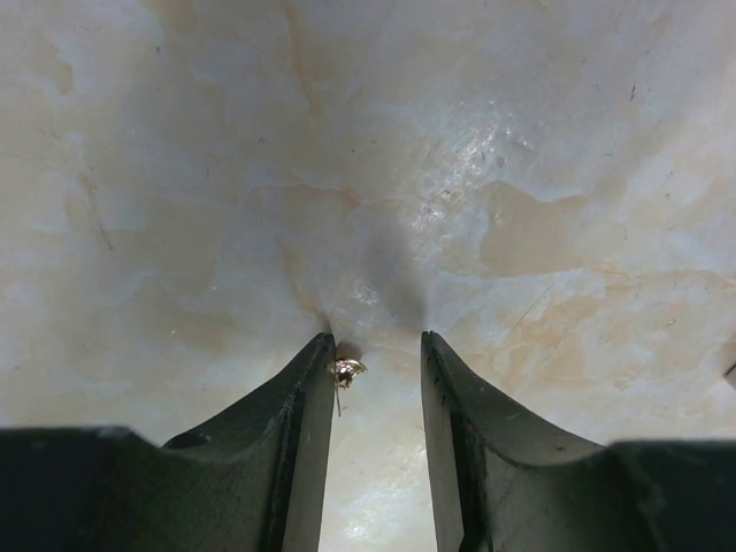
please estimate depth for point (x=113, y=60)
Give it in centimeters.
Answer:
About 10.5 centimeters.
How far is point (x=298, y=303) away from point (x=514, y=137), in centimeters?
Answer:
About 7.4 centimeters.
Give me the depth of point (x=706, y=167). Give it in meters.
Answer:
About 0.138 meters.
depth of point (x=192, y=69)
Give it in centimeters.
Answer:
About 10.8 centimeters.
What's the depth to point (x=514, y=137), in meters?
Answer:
About 0.126 meters.
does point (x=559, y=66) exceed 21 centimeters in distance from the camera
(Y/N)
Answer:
N.
